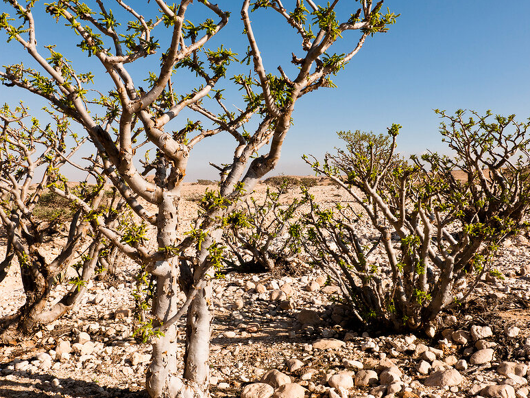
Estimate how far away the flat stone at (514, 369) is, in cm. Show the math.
Opposite edges: (497, 367), (527, 371)
Physical size ≈ 28.2 cm
Size in the image = sqrt((527 - 497)^2 + (371 - 367)^2) = 30 px
Focal length ≈ 400 px
Distance = focal length * physical size / size in the image = 400 * 28.2 / 30 = 376.0 cm
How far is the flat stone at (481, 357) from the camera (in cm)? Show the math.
Opposite edges: (469, 359), (493, 354)
Physical size ≈ 24.7 cm
Size in the image = sqrt((493 - 469)^2 + (359 - 354)^2) = 25 px
Distance = focal length * physical size / size in the image = 400 * 24.7 / 25 = 395.2 cm
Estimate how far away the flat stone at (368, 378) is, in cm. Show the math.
Opposite edges: (354, 379), (378, 379)
Physical size ≈ 23.9 cm
Size in the image = 378 - 354 = 24 px
Distance = focal length * physical size / size in the image = 400 * 23.9 / 24 = 398.3 cm
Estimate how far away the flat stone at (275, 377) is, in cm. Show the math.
Opposite edges: (267, 371), (290, 383)
Physical size ≈ 25.3 cm
Size in the image = sqrt((290 - 267)^2 + (383 - 371)^2) = 26 px
Distance = focal length * physical size / size in the image = 400 * 25.3 / 26 = 389.2 cm
